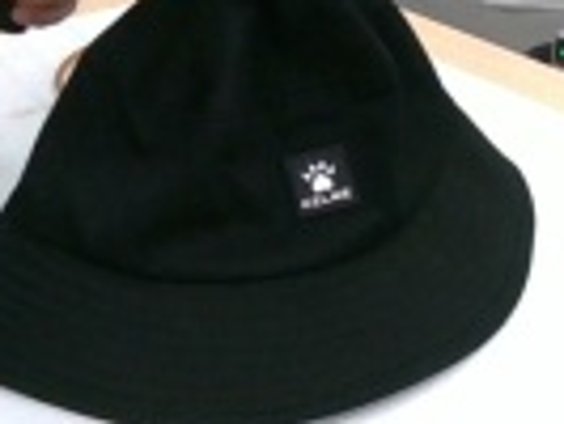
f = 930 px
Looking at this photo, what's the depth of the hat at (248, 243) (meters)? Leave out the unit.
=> 0.426
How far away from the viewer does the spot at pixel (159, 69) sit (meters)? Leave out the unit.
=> 0.409
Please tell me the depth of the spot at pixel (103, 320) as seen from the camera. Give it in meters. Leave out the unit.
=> 0.412
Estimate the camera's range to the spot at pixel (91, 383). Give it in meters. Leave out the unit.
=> 0.400
